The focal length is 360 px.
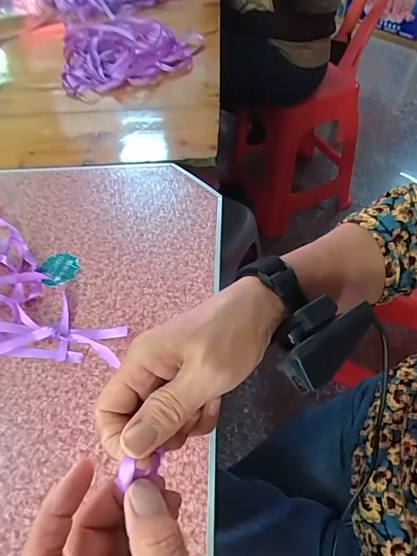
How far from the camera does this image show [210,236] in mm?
423

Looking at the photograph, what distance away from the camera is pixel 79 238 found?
1.436 feet

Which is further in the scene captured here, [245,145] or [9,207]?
[245,145]

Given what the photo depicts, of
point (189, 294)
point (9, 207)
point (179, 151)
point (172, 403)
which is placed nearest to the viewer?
point (172, 403)

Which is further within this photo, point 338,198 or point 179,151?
point 338,198

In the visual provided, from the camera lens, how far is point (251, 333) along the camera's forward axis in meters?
0.22

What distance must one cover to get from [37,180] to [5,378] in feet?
0.94

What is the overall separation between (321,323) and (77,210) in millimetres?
354

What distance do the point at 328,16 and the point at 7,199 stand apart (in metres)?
0.93

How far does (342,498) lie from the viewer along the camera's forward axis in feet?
1.33

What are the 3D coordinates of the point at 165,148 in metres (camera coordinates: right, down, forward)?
(-0.064, -0.190, 0.532)

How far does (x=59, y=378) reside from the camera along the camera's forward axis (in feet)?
1.10

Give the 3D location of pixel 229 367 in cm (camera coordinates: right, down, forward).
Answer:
(1.2, 5.0, 20.3)

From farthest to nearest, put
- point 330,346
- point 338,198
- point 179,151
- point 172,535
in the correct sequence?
point 338,198 → point 179,151 → point 330,346 → point 172,535

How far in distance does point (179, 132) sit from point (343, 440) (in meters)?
0.48

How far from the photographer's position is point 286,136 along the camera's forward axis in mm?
1218

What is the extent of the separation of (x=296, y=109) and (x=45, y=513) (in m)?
1.16

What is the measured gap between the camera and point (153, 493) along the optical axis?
0.19m

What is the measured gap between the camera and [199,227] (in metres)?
0.43

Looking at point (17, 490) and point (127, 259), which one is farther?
point (127, 259)

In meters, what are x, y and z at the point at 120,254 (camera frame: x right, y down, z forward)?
(-0.101, -0.027, 0.417)

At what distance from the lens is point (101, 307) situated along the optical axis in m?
0.38

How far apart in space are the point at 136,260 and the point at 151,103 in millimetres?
357
